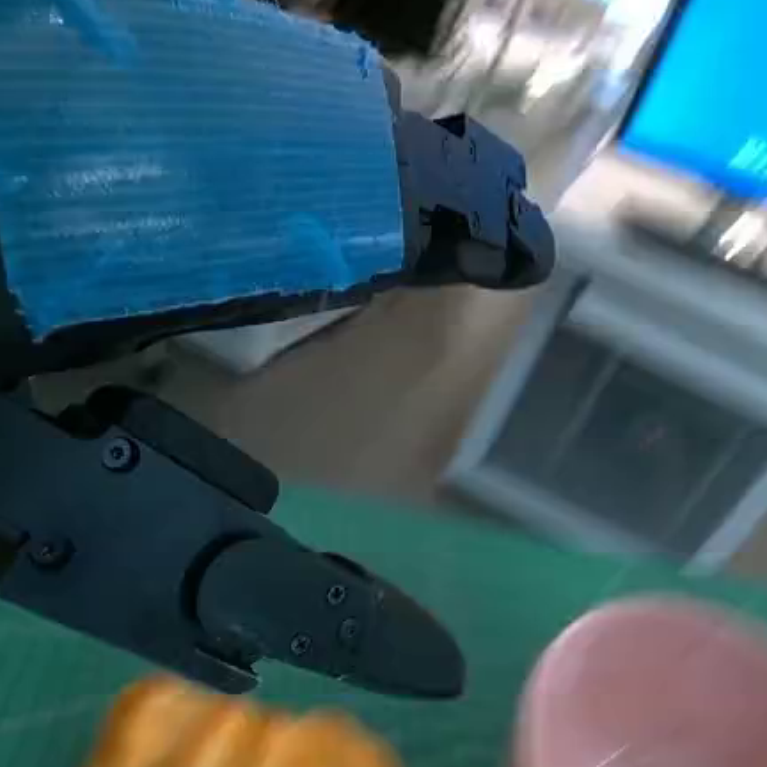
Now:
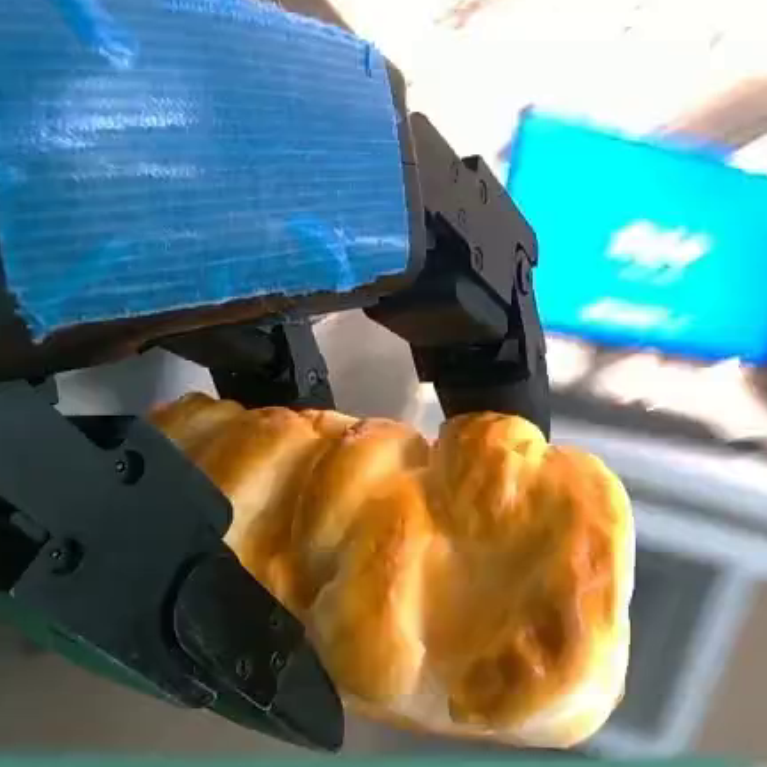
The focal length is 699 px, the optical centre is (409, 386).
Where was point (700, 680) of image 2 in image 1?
[743, 528]
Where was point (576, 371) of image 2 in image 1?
[697, 222]
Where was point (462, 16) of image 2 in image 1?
out of view
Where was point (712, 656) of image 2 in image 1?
[761, 509]
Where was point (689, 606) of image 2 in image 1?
[753, 462]
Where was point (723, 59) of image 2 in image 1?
out of view
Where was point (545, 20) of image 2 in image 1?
out of view
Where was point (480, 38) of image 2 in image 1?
out of view
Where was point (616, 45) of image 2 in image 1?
out of view
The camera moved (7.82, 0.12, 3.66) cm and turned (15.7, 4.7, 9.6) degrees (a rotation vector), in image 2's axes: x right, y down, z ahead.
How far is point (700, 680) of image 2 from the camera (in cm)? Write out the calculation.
Same point in image 1: (743, 528)
Lens distortion: small
With the camera's turn undone = (743, 528) rotated by (-15.7, -4.7, -9.6) degrees = (736, 675)
Shift in x = 736 - 700 = 36 px
Pixels from centre = 736 - 409 = 327 px
Depth = (focal length * move right - pixels from centre * move ahead) / shift = (699 * 7.82 - 327 * 3.66) / 36 = (5466.18 - 1196.82) / 36 = 4269.36 / 36 = 118.6 cm
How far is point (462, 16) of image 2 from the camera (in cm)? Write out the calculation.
Same point in image 1: out of view, so can't triangulate
Depth ≈ 368.2 cm
